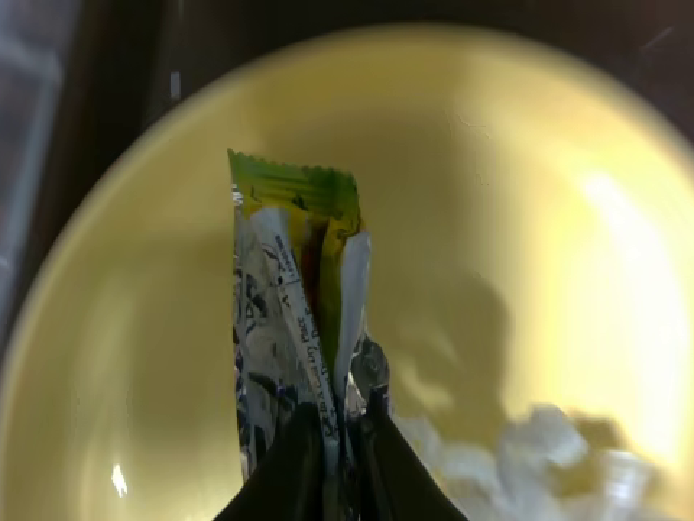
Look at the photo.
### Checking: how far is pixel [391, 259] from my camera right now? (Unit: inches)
~4.9 in.

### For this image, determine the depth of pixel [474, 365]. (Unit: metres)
~0.129 m.

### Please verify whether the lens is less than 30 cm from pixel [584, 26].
Yes.

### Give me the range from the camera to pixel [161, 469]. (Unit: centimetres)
~11.0 cm.

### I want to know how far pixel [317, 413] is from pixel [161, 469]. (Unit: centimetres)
~5.2 cm.

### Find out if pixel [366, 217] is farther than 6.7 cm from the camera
Yes.

